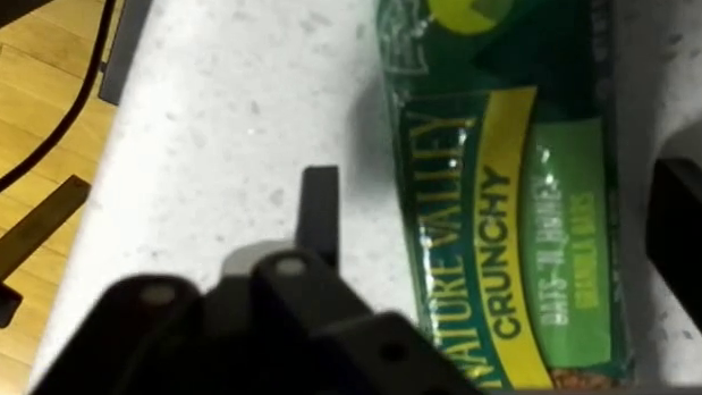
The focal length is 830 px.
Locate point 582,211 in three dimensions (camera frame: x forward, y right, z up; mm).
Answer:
(155, 43, -2)

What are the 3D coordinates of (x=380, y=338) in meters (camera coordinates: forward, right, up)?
(0.100, 0.003, -0.017)

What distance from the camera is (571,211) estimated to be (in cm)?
15.4

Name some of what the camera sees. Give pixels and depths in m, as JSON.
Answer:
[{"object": "green bar", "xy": [497, 173], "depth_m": 0.152}]

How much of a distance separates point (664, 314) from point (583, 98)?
0.061 metres

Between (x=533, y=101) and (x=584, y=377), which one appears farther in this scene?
(x=584, y=377)

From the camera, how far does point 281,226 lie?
0.184 metres

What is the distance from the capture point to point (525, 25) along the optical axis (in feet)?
0.469

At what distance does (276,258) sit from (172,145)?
0.063 metres

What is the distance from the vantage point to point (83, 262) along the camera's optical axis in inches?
7.68

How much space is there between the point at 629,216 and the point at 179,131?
96 mm

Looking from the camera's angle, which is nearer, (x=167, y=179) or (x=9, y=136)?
(x=167, y=179)

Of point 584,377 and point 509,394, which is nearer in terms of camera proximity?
point 509,394

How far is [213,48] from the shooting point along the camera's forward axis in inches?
6.63

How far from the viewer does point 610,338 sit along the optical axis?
16.6cm

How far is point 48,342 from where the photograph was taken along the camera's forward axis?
207mm

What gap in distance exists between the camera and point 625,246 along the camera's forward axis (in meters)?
0.177

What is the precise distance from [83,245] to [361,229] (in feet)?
0.214
